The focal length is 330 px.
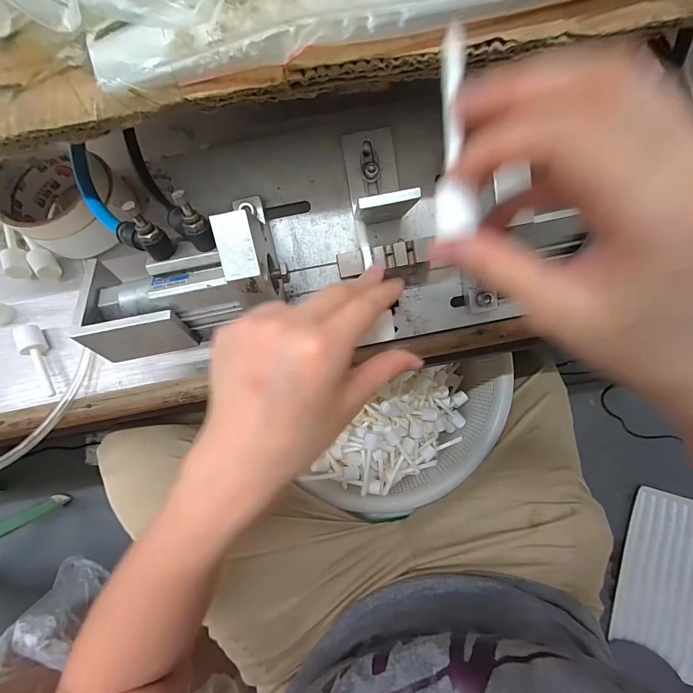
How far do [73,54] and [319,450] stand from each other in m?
0.22

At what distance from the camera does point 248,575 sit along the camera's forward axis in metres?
0.33

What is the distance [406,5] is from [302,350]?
150mm

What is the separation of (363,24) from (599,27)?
108 mm

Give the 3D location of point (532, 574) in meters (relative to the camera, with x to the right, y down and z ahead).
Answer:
(0.186, 0.227, 0.330)

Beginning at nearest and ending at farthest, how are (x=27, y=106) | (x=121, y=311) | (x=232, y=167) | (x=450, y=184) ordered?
(x=450, y=184), (x=27, y=106), (x=121, y=311), (x=232, y=167)

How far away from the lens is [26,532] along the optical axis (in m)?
1.06

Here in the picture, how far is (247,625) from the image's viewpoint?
0.32 metres

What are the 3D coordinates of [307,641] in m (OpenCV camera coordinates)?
(-0.038, 0.288, 0.324)

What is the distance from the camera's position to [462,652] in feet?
0.67

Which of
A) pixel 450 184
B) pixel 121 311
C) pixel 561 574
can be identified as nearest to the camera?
pixel 450 184

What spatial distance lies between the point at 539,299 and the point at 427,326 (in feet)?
0.45

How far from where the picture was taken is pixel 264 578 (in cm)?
33.2

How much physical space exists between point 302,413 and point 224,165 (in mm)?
197

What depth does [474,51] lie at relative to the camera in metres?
0.15

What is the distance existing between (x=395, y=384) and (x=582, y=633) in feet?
1.01

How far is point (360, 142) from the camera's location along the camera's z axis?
0.23m

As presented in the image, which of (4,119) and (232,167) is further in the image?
(232,167)

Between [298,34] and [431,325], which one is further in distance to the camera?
[431,325]

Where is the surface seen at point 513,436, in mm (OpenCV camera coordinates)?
(216, 116, 427)

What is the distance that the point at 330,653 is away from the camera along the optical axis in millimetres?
299

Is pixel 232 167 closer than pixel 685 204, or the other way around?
pixel 685 204

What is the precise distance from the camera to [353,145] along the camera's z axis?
234 mm
